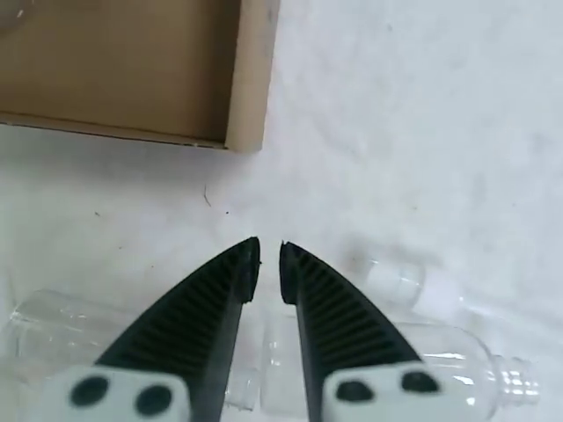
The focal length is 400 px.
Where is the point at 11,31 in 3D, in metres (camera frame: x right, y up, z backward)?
(-0.131, 0.085, -0.186)

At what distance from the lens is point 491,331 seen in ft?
0.60

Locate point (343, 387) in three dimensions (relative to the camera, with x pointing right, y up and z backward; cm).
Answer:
(1.1, -3.4, -7.6)

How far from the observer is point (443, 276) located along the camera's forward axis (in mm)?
181

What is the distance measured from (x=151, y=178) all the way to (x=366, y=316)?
0.13 metres

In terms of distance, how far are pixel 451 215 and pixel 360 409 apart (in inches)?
4.98

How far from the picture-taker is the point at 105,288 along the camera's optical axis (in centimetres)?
20.2

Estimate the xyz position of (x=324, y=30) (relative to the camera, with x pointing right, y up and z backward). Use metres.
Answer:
(0.016, 0.079, -0.173)

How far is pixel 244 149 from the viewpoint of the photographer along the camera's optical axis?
0.14 m

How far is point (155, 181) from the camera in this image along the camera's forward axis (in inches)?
7.53

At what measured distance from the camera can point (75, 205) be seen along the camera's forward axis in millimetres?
197

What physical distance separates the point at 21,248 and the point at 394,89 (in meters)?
0.20

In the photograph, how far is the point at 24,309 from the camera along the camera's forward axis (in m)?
0.21

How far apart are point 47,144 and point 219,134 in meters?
0.08

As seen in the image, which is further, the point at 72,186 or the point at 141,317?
the point at 72,186

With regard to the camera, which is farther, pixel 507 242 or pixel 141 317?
pixel 507 242

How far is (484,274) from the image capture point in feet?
0.59

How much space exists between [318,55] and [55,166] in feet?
0.45

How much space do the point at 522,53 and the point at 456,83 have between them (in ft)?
0.10

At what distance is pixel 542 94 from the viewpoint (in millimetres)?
168

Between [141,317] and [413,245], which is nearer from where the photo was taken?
[141,317]
